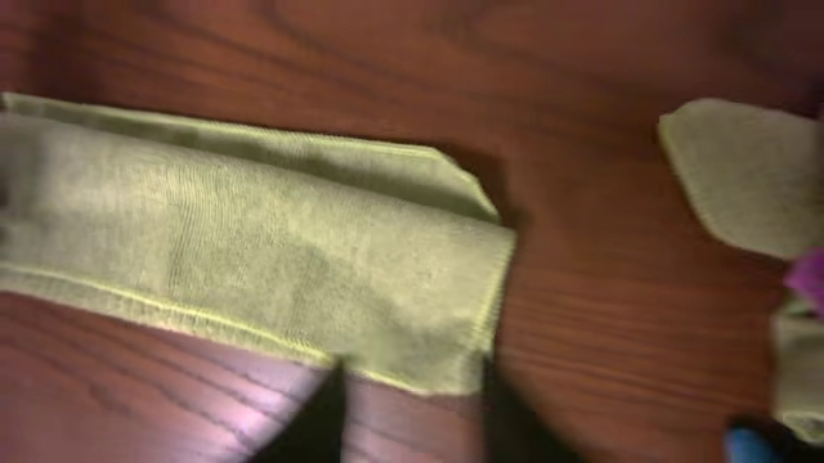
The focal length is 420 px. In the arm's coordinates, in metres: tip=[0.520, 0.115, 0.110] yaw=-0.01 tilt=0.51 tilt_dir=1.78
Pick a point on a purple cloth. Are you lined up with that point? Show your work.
Purple cloth: pixel (805, 278)
Where the gripper would land: (435, 317)
Gap right in the image ≈ 0.147 m
Gap up in the image ≈ 0.020 m
Image right, in the arm's axes = (cos(yaw), sin(yaw)) = (cos(-0.01), sin(-0.01)) = (1.000, -0.010)
Image up, in the arm's axes = (-sin(yaw), cos(yaw)) = (0.010, 1.000)
Move = gap right × image right + gap up × image up = 0.147 × (1.000, -0.010) + 0.020 × (0.010, 1.000) = (0.147, 0.019) m
New position = tip + move = (0.520, 0.115) + (0.147, 0.019) = (0.667, 0.134) m
Length of the move = √(0.147² + 0.019²) = 0.148 m
Lined up (within 0.02 m)? 0.148 ≥ 0.02, so no
